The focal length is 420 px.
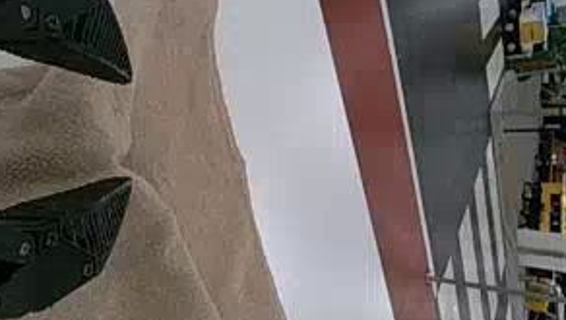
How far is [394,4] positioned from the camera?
300.3 centimetres

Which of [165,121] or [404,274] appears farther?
[404,274]

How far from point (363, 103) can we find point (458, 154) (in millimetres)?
2323

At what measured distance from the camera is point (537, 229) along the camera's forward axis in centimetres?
721.1

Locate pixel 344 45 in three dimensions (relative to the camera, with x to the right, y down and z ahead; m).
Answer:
(0.340, -0.643, 2.319)

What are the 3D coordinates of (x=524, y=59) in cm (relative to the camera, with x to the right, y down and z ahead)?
(435.7, -182.6, 748.5)

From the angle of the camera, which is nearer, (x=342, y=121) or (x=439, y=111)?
(x=342, y=121)

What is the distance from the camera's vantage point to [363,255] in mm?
587

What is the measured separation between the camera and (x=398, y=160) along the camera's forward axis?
2976 mm

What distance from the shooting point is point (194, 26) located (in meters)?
0.32

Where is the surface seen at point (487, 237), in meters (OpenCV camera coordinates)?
(2.602, 0.981, 5.443)

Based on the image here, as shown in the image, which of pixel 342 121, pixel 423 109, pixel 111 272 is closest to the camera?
pixel 111 272

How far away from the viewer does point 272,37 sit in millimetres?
418

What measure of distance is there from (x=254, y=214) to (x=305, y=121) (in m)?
0.13

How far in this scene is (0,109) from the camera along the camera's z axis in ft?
0.70

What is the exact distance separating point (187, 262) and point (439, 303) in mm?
3868

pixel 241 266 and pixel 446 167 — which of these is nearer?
pixel 241 266

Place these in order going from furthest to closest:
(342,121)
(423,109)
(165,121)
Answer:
(423,109) → (342,121) → (165,121)

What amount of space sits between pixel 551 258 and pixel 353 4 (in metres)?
5.94

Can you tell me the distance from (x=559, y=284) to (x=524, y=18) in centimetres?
467.2

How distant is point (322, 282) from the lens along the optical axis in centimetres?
49.6

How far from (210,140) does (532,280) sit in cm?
830.4

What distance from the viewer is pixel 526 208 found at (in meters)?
7.76
